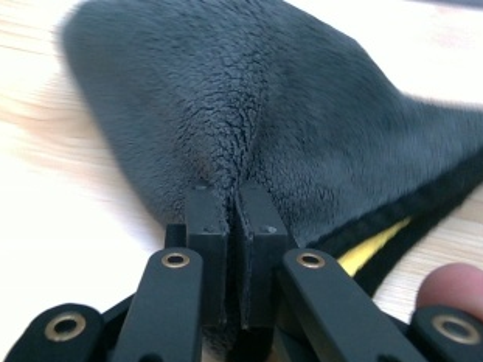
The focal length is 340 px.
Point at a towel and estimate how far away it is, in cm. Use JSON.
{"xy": [238, 97], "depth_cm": 13.7}
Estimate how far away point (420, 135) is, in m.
0.17
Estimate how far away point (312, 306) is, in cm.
5.8
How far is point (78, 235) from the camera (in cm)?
15.1
